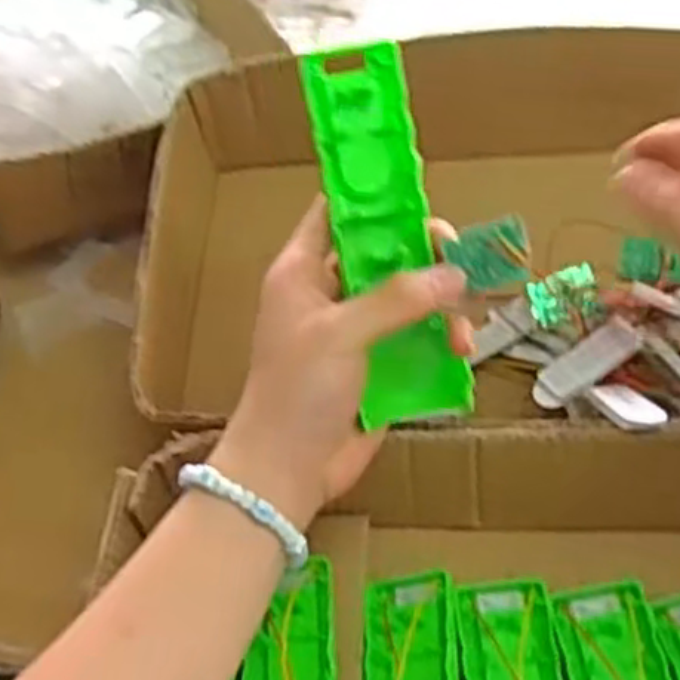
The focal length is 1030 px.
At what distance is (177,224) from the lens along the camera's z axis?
1.931 feet

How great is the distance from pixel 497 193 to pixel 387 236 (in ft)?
0.610

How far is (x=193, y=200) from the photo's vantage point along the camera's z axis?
0.609 meters

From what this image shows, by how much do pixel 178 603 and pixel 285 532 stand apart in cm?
5.1

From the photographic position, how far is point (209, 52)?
74.4 cm

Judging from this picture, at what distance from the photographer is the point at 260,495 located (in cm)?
41.4

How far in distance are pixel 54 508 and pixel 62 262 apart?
0.575 ft

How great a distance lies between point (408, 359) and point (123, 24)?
403 millimetres

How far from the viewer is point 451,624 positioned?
46.0cm

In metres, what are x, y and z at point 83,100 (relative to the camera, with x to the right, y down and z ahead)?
(-0.169, -0.158, 0.684)

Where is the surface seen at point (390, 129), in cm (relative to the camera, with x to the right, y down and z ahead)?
(2.2, -9.0, 44.5)

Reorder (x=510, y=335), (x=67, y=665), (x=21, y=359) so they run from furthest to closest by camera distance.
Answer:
(x=21, y=359) → (x=510, y=335) → (x=67, y=665)

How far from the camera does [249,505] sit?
0.408 meters

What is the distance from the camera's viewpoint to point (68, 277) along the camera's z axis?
0.671m

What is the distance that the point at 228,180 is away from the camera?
66.0cm

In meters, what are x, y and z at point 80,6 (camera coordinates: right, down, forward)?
(-0.184, -0.236, 0.736)

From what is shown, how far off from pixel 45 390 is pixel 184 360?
101mm

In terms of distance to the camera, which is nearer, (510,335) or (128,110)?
(510,335)

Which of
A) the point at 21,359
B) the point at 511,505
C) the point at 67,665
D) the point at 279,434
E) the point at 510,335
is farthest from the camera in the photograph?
the point at 21,359

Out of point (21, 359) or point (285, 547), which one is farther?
point (21, 359)

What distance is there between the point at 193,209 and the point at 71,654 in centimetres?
30.1

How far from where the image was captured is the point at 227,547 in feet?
1.364

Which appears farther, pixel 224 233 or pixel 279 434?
pixel 224 233
